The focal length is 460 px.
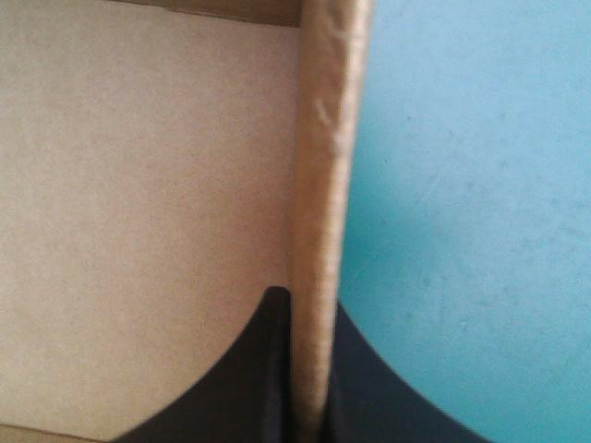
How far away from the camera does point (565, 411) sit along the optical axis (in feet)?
0.580

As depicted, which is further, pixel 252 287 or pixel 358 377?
pixel 252 287

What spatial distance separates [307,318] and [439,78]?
0.111 metres

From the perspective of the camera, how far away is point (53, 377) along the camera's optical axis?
0.623 ft

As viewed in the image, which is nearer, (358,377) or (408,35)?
(358,377)

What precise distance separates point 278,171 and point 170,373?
0.093 m

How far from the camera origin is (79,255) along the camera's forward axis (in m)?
0.178

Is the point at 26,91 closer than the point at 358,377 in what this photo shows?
No

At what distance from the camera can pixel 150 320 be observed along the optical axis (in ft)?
0.592

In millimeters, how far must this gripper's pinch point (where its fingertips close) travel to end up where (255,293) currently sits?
55

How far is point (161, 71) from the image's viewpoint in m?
0.160

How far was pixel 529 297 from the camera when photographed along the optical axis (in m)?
0.172

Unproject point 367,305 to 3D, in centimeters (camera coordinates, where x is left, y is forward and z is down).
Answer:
(-2.8, 17.8, 4.1)

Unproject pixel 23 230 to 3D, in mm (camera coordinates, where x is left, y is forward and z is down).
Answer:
(104, 178, 12)

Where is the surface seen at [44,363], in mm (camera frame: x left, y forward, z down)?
(102, 189, 67)

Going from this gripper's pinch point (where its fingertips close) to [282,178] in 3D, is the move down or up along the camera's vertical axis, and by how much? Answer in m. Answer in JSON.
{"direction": "up", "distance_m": 0.040}

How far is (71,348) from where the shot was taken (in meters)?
0.186

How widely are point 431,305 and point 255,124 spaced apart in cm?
9.6

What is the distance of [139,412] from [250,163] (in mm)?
113

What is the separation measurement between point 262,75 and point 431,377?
13.2 centimetres

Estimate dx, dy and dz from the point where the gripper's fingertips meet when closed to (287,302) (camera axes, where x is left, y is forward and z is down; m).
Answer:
(0.003, -0.015, -0.008)

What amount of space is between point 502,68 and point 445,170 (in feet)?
0.130

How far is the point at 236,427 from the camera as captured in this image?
0.202ft

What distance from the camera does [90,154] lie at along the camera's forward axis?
16.8cm

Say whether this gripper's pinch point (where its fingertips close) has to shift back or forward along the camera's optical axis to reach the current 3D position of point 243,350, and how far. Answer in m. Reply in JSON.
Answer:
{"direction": "back", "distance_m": 0.036}
